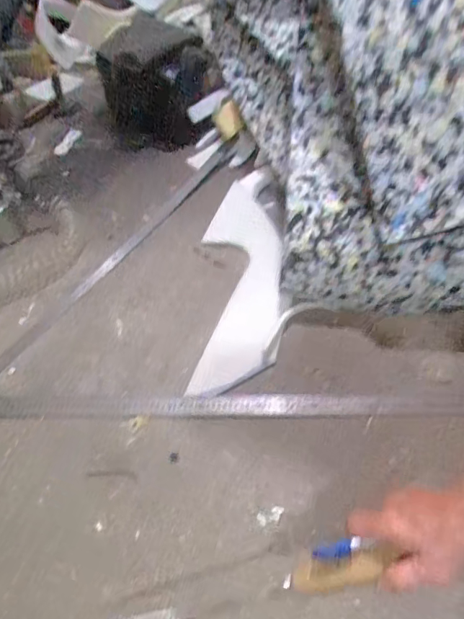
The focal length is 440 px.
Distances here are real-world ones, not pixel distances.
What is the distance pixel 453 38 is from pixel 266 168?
52.0 cm

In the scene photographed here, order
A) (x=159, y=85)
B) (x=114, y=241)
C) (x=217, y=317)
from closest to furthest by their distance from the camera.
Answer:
1. (x=217, y=317)
2. (x=114, y=241)
3. (x=159, y=85)

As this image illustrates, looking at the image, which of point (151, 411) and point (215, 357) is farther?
point (215, 357)

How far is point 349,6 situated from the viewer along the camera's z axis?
701 millimetres

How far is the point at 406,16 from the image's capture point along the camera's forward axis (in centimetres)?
68.6

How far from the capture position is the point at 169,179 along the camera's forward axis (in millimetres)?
1233

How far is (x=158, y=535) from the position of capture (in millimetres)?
661

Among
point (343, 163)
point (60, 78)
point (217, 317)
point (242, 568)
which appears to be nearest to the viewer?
point (242, 568)

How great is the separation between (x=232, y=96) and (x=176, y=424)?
847mm

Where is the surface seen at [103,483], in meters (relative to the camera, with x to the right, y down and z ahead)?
(-0.209, 0.285, 0.712)

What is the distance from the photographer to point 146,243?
1093 mm

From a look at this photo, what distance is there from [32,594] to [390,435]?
1.949 feet

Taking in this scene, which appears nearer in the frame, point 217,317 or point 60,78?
point 217,317

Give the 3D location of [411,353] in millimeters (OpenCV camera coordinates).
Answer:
(343, 85, 831)

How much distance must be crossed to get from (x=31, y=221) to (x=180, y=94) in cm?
53.5

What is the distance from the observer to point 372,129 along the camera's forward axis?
73.1cm

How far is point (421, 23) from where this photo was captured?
0.69 meters

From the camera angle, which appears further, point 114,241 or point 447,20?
point 114,241

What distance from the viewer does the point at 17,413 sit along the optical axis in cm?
79.4

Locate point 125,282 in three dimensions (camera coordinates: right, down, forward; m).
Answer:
(-0.240, -0.061, 1.007)

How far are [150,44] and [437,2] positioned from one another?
0.80 metres

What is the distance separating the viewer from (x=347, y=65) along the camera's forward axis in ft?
2.38

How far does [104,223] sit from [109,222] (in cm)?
1.1
